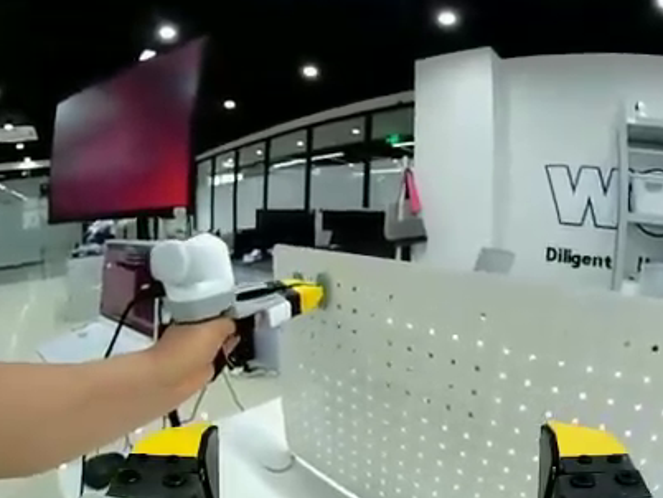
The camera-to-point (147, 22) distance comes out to 2.5 meters.
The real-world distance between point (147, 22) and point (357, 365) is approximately 3.6 meters.
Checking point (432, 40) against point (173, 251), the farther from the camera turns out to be point (432, 40).
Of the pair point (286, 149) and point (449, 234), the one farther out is point (286, 149).
